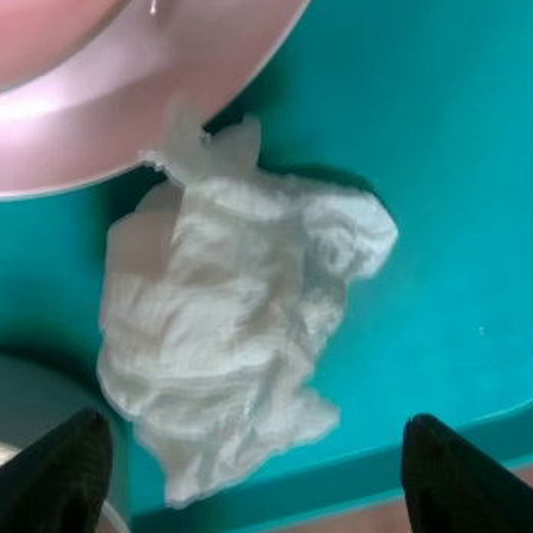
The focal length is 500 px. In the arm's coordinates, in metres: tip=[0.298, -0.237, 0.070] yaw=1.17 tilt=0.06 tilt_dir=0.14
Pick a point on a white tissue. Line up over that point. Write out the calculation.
White tissue: at (243, 246)
Spot straight below the gripper: (252, 354)
Gap right in the picture ≈ -0.002 m
Gap up in the picture ≈ 0.024 m
Picture right, in the arm's axes = (cos(yaw), sin(yaw)) = (cos(1.17), sin(1.17)) = (0.390, 0.921)
Picture up, in the arm's axes = (-sin(yaw), cos(yaw)) = (-0.921, 0.390)
Move = gap right × picture right + gap up × picture up = -0.002 × (0.390, 0.921) + 0.024 × (-0.921, 0.390) = (-0.023, 0.008) m
Target = tip + move = (0.298, -0.237) + (-0.023, 0.008) = (0.275, -0.229) m
Distance to move = √((-0.023)² + 0.008²) = 0.024 m
Lined up already (within 0.02 m)? 0.024 ≥ 0.02, so no
